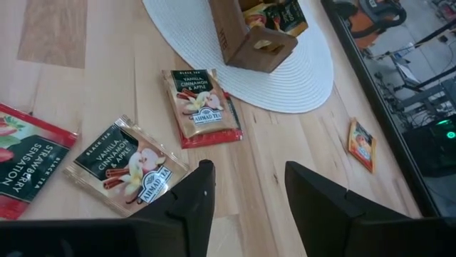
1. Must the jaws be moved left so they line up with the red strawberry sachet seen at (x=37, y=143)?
yep
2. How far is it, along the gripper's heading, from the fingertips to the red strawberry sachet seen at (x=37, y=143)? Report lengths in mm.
54
